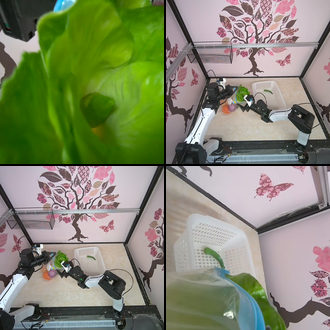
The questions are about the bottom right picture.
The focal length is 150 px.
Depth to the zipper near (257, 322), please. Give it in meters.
about 0.087 meters

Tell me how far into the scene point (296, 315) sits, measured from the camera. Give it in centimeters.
about 79.1 centimeters

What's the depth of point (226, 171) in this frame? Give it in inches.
about 22.6 inches

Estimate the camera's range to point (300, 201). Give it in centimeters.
about 81.7 centimeters

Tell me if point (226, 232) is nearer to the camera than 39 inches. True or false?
true

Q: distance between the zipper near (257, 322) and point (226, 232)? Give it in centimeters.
about 42.1 centimeters

